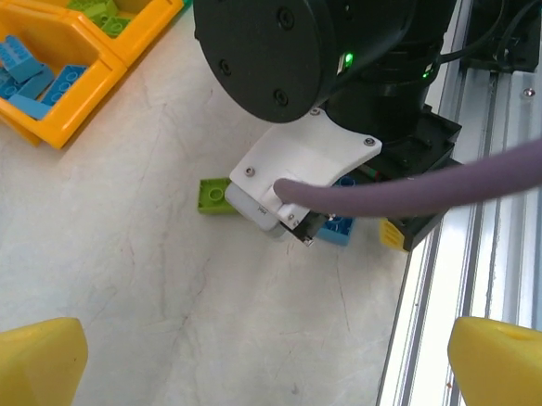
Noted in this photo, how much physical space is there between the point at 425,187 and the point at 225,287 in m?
0.23

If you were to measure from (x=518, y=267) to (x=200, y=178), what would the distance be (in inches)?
10.86

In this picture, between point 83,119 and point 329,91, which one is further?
point 83,119

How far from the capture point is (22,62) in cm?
39.3

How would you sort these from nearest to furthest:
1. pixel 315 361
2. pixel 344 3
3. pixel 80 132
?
1. pixel 344 3
2. pixel 315 361
3. pixel 80 132

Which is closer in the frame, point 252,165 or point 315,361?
point 252,165

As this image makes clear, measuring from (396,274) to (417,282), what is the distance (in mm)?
16

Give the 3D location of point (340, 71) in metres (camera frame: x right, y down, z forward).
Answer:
(0.022, -0.042, 0.117)

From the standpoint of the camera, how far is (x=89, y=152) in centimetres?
38.0

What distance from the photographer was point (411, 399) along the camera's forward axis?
0.25 metres

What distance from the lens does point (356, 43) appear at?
0.379 feet

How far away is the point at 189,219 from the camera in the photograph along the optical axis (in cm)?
33.0

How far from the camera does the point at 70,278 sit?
31.3 cm

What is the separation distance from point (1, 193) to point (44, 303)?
14.2 centimetres

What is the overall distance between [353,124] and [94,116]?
32.7cm

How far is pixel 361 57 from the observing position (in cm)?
12.2

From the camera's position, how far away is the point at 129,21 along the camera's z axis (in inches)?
16.76

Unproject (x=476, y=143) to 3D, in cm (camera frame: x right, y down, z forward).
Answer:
(19.2, -5.6, 34.0)

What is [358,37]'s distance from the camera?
0.378 feet

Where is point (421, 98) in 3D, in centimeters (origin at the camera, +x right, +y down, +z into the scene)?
(8.0, -5.5, 19.2)

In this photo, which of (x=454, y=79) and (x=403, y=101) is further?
(x=454, y=79)

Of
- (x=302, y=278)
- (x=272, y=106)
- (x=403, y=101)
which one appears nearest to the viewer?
(x=272, y=106)
